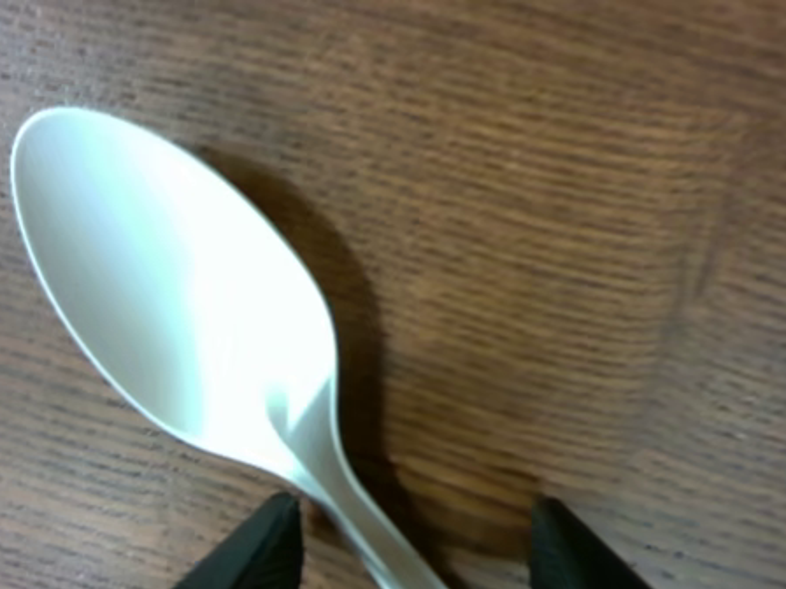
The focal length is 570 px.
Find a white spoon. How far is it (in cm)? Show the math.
Position in the image: (183, 291)
Endpoints: (187, 441), (324, 303)
Apparent size = √((324 - 187)² + (441 - 303)²) = 194 px
True size ≈ 3.4 cm
Depth = focal length × true size / apparent size = 570 × 3.4 / 194 = 10.0 cm
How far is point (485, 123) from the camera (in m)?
0.092
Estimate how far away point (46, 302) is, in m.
0.100
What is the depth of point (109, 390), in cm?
10.1
